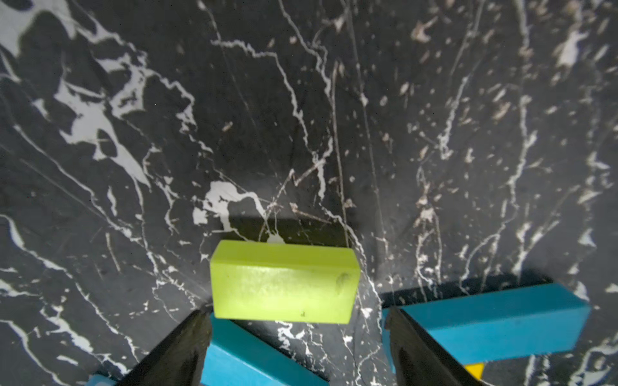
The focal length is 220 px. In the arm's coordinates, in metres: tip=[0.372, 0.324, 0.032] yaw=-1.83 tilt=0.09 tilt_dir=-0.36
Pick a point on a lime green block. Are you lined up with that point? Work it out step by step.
Lime green block: at (284, 283)
Where the gripper would land: (301, 316)
Offset right in the image ≈ -0.007 m
Offset up in the image ≈ 0.019 m
Image right, in the arm's axes = (cos(yaw), sin(yaw)) = (cos(-1.83), sin(-1.83)) = (-0.256, -0.967)
Image up, in the arm's axes = (-sin(yaw), cos(yaw)) = (0.967, -0.256)
Move = offset right × image right + offset up × image up = -0.007 × (-0.256, -0.967) + 0.019 × (0.967, -0.256) = (0.020, 0.002) m
Goal = tip + move = (0.372, 0.324) + (0.020, 0.002) = (0.392, 0.326) m
Length of the move = √(0.020² + 0.002²) = 0.02010 m
Lined up (within 0.02 m)? 0.02010 ≥ 0.02, so no
